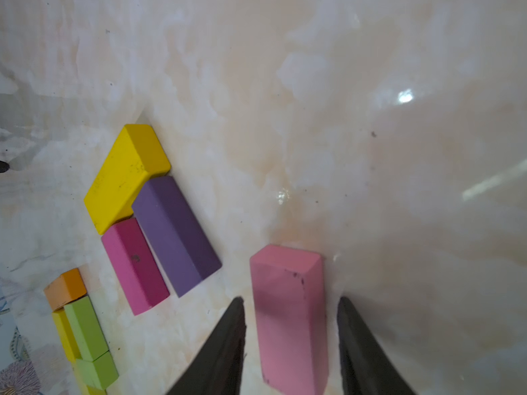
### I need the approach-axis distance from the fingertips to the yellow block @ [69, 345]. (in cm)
9.5 cm

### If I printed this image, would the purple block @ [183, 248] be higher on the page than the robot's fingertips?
yes

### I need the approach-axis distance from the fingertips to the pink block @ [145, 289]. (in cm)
4.5 cm

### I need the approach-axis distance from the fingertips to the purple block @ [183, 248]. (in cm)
3.2 cm

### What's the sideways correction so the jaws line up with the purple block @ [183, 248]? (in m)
0.062 m to the left

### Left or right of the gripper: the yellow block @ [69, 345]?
left

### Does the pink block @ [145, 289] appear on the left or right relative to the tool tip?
left

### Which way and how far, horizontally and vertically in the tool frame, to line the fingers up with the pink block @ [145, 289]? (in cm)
10.5 cm to the left / 4.0 cm down

